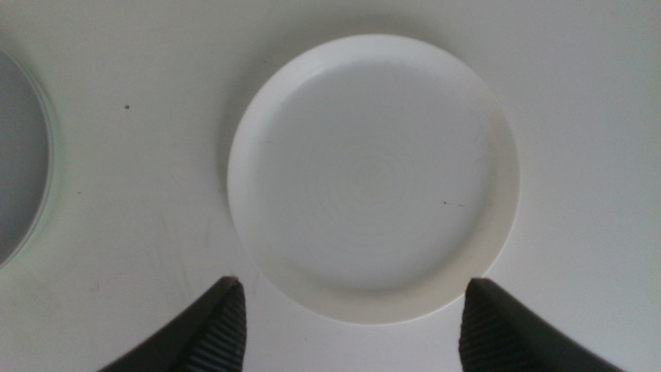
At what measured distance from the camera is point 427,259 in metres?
0.286

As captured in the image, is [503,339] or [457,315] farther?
[457,315]

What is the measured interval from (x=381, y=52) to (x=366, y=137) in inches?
2.18

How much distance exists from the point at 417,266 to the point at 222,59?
0.605 feet

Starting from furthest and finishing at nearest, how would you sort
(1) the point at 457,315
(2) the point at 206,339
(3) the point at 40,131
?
1. (3) the point at 40,131
2. (1) the point at 457,315
3. (2) the point at 206,339

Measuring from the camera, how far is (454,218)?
28.8cm

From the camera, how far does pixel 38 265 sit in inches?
12.10

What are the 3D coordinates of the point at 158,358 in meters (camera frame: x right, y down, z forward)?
(-0.027, 0.028, 0.078)

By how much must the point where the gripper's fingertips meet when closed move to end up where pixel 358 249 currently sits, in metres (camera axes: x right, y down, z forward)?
(0.015, 0.006, 0.173)

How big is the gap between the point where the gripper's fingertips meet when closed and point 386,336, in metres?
0.180

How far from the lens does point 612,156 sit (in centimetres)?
28.3

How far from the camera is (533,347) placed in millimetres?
83

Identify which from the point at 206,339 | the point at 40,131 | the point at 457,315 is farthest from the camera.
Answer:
the point at 40,131

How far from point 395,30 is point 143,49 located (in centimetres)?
16.8

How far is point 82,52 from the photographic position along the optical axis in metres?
0.318

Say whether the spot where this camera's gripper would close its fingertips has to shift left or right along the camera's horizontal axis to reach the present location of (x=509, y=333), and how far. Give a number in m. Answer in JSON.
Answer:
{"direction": "right", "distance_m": 0.029}

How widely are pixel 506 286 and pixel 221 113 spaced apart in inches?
8.25

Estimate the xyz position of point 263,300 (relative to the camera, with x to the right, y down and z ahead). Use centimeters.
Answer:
(-3.8, 7.0, 29.4)

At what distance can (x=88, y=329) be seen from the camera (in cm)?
30.2

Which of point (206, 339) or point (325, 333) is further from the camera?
point (325, 333)

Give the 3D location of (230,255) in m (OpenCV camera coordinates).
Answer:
(-0.059, 0.043, 0.298)

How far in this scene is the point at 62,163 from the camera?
31.1 cm

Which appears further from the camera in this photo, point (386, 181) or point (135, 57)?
point (135, 57)

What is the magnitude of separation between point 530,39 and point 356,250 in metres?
0.171

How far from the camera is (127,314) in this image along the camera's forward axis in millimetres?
300

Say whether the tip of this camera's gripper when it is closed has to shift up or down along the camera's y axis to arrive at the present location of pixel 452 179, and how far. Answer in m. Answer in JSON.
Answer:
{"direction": "up", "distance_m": 0.038}

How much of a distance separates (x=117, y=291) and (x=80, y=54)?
16.1cm
